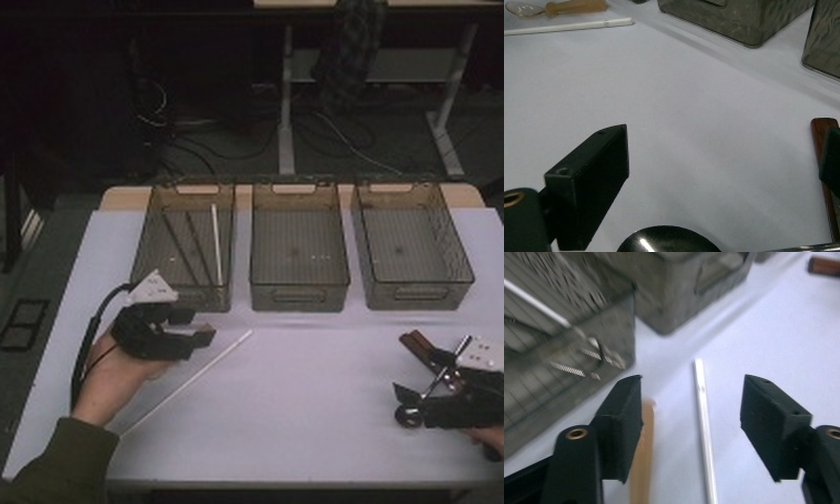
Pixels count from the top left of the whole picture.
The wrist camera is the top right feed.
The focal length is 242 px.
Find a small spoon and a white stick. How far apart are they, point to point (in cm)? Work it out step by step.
Small spoon: pixel (557, 8), depth ≈ 31.4 cm
White stick: pixel (548, 28), depth ≈ 29.3 cm
Gap across the image ≈ 3.4 cm
Depth gap = 31.4 − 29.3 = 2.1 cm
Total distance = √(gap across the image² + depth gap²) = √(3.4² + 2.1²) = 4.0 cm
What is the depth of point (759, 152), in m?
0.15
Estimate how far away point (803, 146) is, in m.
0.15
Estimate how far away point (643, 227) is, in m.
0.13
